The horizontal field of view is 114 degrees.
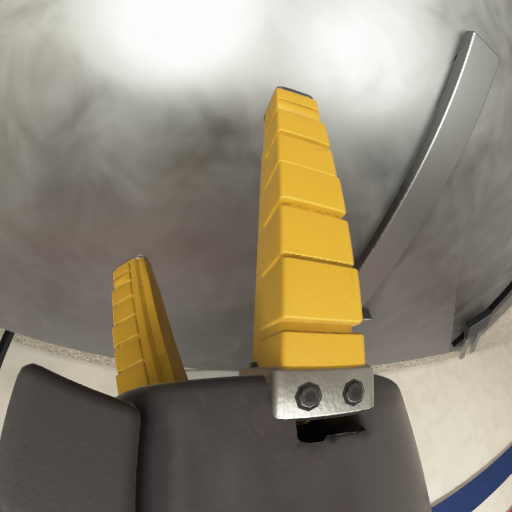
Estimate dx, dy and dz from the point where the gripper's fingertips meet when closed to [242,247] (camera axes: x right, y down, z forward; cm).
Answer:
(-0.3, 0.5, 5.2)

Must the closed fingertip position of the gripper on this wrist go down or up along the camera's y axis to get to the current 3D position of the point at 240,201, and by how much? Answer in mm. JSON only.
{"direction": "up", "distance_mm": 24}

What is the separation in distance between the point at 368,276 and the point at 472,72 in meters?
0.187

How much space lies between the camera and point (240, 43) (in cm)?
10.1

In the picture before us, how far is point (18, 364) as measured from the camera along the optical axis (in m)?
1.804

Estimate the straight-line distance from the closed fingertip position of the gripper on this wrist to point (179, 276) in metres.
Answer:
0.094

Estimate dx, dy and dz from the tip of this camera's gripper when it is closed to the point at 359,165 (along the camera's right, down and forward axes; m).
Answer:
(0.075, -0.048, 0.013)

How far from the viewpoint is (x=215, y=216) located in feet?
0.568

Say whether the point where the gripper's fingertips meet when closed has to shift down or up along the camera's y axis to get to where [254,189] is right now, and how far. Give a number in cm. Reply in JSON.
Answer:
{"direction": "up", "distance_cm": 3.1}

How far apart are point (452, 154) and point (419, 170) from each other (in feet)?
0.106

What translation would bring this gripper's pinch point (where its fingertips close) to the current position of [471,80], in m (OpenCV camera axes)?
(0.149, -0.104, -0.043)

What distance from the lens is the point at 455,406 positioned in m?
2.463

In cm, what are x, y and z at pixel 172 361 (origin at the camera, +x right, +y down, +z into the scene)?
(-3.1, 3.9, 8.6)

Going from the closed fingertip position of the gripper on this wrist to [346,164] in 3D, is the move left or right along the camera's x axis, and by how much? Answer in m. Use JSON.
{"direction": "right", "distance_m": 0.066}

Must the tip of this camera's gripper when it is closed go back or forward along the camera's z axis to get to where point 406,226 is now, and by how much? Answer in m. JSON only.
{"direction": "forward", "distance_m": 0.036}

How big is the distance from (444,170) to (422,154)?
25 mm

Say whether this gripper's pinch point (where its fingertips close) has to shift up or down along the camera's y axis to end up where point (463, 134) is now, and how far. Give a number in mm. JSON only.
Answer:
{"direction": "up", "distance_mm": 74}

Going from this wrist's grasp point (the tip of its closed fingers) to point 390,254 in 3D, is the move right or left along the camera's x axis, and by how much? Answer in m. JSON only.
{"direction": "right", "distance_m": 0.120}

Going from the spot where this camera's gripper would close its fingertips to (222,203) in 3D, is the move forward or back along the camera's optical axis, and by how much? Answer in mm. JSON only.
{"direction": "forward", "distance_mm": 26}

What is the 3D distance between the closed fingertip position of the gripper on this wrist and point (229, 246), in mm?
53
